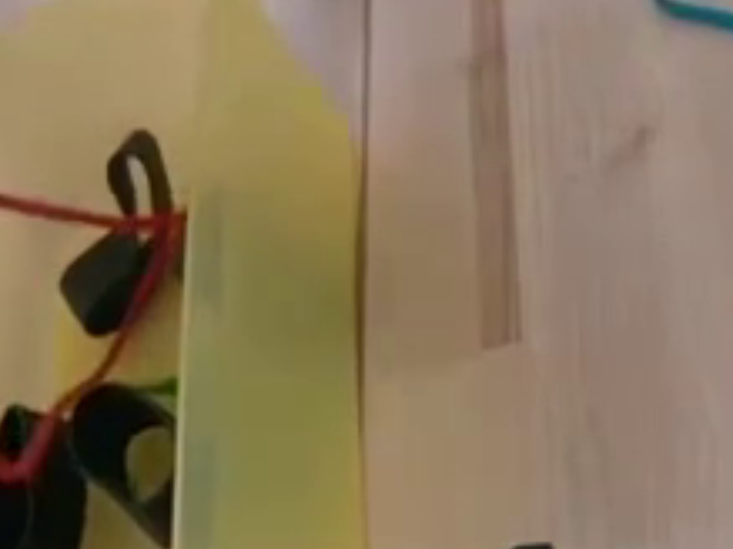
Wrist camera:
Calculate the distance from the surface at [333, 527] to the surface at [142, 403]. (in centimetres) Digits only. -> 7.9
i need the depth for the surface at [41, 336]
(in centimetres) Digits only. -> 34.7
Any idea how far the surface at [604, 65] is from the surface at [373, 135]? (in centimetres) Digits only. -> 7.0
